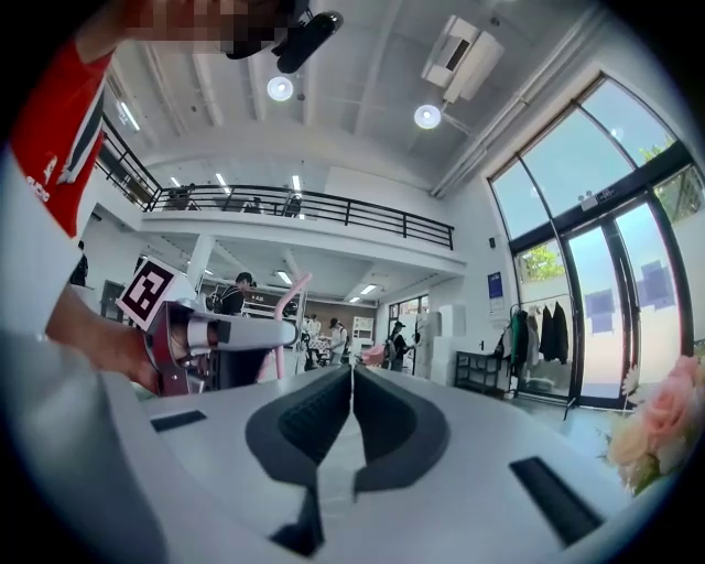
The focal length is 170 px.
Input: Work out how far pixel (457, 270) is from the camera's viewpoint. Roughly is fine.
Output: It's 135 in away.
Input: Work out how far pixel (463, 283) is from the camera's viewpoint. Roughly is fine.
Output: It's 137 in away.
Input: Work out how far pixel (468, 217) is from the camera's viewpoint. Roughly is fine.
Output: It's 136 in away.
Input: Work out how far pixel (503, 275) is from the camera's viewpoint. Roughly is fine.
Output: It's 96 in away.
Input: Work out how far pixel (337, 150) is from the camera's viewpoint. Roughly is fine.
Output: It's 154 in away.
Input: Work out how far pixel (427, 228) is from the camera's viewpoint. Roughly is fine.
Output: It's 153 in away.
